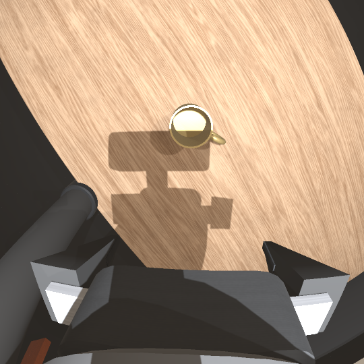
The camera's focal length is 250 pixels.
Depth estimate for the mug at (193, 127), please. Measure in m.

About 0.490 m

What's the straight distance from the surface at (307, 100) over to the mug at (193, 127) (m)?

About 0.254 m

Please determine how far apart the surface at (4, 6) and the surface at (125, 203) are. Measure in m.

About 0.577 m

Say how much deeper the surface at (307, 100) sits than the surface at (139, 5). Measure in m.

About 0.063 m

Would you say the surface at (321, 51) lies more than 0.7 m from where the camera is?

No

Looking at this photo, what's the depth of the surface at (125, 203) (m)?

About 0.551 m

What distance is the surface at (4, 6) from the camera at (m)?

About 0.385 m

